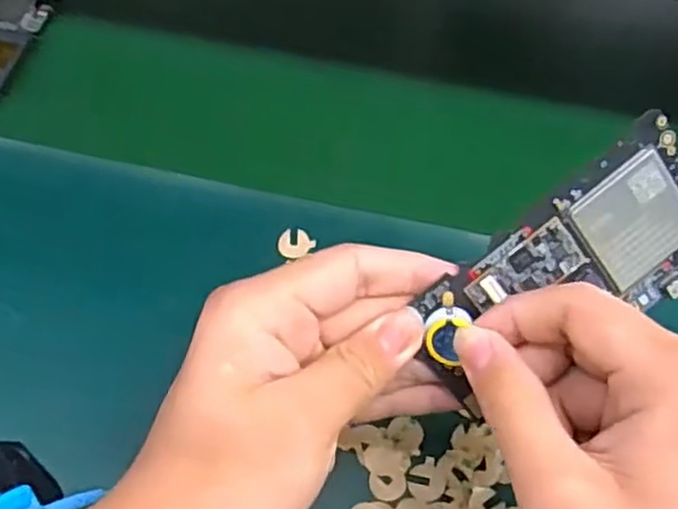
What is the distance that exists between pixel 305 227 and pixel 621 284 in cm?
18.8

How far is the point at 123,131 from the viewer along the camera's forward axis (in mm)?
584

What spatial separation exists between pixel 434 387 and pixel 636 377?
0.087 metres

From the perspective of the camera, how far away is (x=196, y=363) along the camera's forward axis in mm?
236

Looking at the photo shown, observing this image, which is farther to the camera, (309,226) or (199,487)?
(309,226)

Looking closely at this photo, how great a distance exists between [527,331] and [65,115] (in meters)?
0.417

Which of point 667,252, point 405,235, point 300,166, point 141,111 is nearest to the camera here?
point 667,252

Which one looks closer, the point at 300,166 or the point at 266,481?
the point at 266,481

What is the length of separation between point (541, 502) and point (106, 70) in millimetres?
485

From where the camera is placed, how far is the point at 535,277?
0.873 feet

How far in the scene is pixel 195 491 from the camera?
21.6 cm

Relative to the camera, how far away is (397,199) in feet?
2.410

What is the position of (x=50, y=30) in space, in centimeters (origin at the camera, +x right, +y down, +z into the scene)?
(-20.3, -15.8, 52.0)

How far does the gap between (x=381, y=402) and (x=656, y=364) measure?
112 mm

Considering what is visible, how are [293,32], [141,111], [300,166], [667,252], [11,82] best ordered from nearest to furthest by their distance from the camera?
1. [667,252]
2. [11,82]
3. [141,111]
4. [300,166]
5. [293,32]

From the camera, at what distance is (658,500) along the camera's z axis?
19.4cm

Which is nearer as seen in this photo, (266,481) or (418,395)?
(266,481)

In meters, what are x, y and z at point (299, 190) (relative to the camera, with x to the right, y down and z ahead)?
(-0.038, -0.062, 0.702)

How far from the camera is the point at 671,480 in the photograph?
19.4 cm

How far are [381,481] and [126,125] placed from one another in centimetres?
38.6

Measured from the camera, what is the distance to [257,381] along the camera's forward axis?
0.233 meters

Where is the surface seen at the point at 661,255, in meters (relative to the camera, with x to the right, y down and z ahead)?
(0.126, 0.000, 0.269)

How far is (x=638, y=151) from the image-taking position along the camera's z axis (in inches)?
10.23
